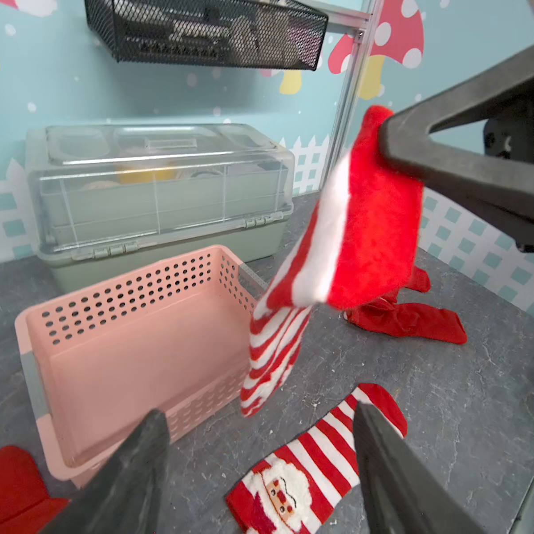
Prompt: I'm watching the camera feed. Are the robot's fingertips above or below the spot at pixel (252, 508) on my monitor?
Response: The robot's fingertips appear above the spot at pixel (252, 508) in the picture.

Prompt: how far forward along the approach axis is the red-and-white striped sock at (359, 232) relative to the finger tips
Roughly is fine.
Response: 3 cm.

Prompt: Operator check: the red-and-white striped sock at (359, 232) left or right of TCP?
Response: Right, as far as I can tell.

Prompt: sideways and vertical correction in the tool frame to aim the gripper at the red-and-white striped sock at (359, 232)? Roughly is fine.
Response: Move the gripper 3 cm to the right and 5 cm up.

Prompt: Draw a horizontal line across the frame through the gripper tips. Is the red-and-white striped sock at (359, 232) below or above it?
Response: In the frame, the red-and-white striped sock at (359, 232) is above the gripper tips.

